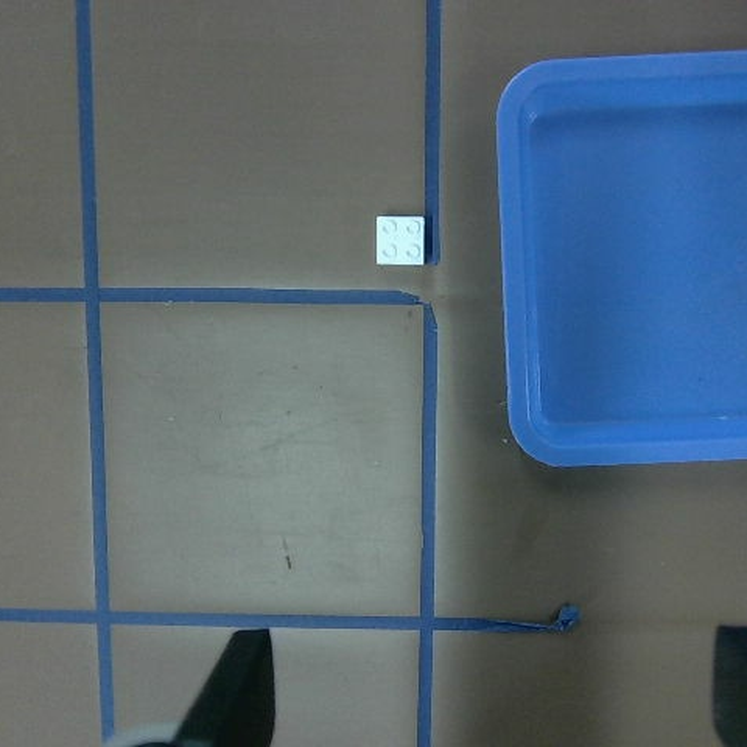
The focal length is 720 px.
The left/right gap between the gripper fingers and the blue tray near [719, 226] measures 18.1 centimeters right.
The approach-axis offset between the TCP and the blue tray is 35.6 centimeters.
From the wrist cam's viewpoint, getting the tool on the blue tray means going up.
